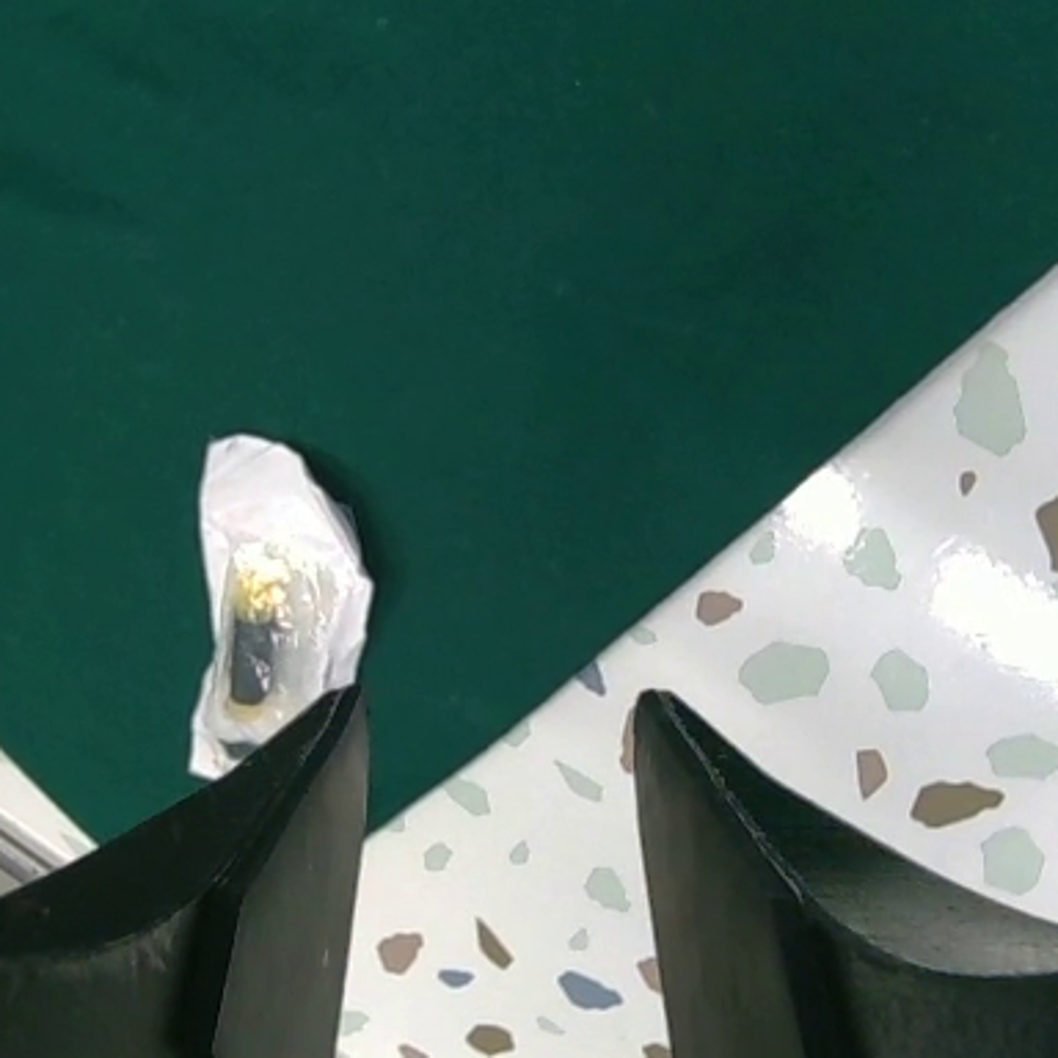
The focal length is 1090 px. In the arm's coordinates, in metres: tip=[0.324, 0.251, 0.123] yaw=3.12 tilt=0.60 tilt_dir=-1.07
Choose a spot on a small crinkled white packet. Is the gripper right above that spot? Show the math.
Small crinkled white packet: at (287, 582)
Where the gripper would land: (660, 504)
Gap right in the image ~ -0.095 m
Gap up in the image ~ -0.029 m
Image right, in the arm's axes = (cos(yaw), sin(yaw)) = (cos(3.12), sin(3.12)) = (-1.000, 0.022)
Image up, in the arm's axes = (-sin(yaw), cos(yaw)) = (-0.022, -1.000)
Move = gap right * image right + gap up * image up = -0.095 * (-1.000, 0.022) + (-0.029) * (-0.022, -1.000) = (0.096, 0.027) m
New position = tip + move = (0.324, 0.251) + (0.096, 0.027) = (0.420, 0.278) m
Length of the move = sqrt(0.096**2 + 0.027**2) = 0.100 m
Lined up (within 0.02 m)? 0.100 >= 0.02, so no
